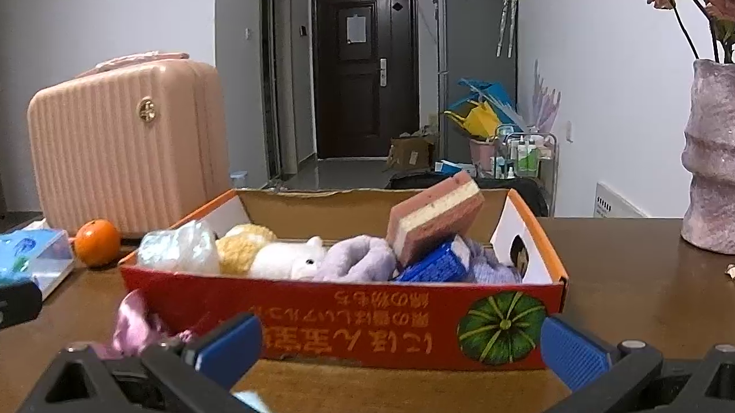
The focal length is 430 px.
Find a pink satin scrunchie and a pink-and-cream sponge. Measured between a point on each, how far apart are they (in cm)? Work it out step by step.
Pink satin scrunchie: pixel (134, 324), depth ≈ 23.6 cm
Pink-and-cream sponge: pixel (437, 212), depth ≈ 32.0 cm
Offset in the image plane ≈ 21.5 cm
Depth offset = 32.0 - 23.6 = 8.4 cm
Distance = sqrt(offset in the image plane^2 + depth offset^2) = sqrt(21.5^2 + 8.4^2) = 23.1 cm
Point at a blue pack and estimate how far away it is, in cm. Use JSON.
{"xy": [437, 264], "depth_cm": 30.8}
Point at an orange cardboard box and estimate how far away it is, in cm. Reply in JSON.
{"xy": [345, 318], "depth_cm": 27.0}
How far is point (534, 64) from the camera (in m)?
2.325
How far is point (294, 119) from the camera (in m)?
3.958
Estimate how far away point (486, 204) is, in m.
0.468
